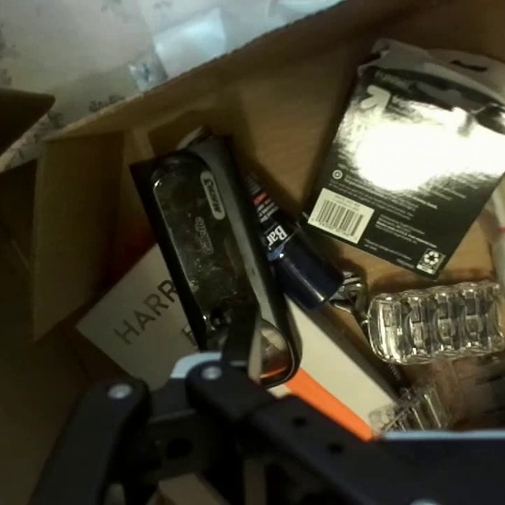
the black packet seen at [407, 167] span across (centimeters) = 9.5
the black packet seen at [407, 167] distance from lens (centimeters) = 28.5
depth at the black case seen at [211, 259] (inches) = 11.3
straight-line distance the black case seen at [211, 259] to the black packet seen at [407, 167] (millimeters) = 121
